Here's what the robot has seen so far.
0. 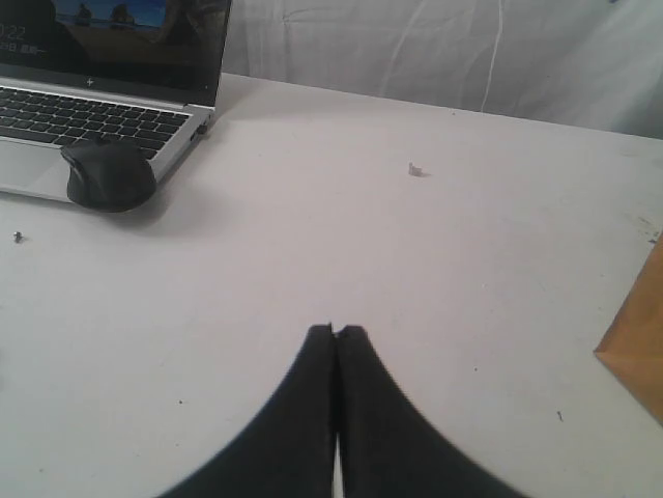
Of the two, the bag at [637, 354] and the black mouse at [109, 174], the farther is the black mouse.
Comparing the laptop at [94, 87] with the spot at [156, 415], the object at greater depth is the laptop at [94, 87].
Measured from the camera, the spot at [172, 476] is 0.263m away.
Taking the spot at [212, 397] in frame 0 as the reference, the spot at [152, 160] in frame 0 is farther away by 0.176m.
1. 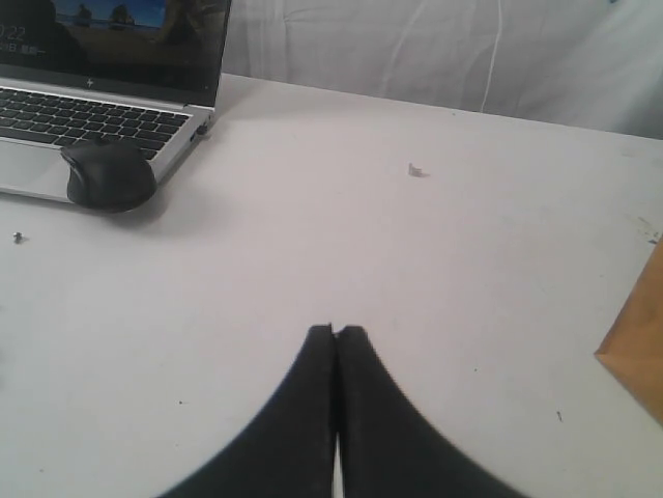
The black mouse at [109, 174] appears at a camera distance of 0.400m.
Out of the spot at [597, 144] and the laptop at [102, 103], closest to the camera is the laptop at [102, 103].
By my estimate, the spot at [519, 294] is 0.398m from the camera.
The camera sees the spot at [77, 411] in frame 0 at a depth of 0.287m.
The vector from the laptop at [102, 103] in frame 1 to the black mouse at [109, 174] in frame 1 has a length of 0.192m.
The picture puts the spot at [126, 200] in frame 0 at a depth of 0.417m.
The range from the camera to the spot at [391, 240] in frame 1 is 0.438m.
